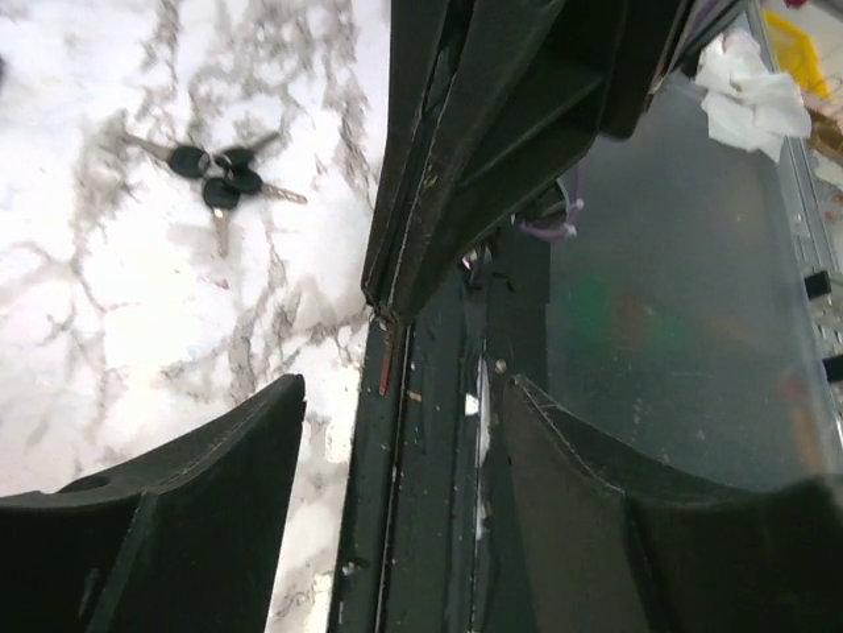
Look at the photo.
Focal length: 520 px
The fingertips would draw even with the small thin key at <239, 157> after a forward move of 10.4 inches.
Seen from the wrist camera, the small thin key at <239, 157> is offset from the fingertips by 5.3 inches left.
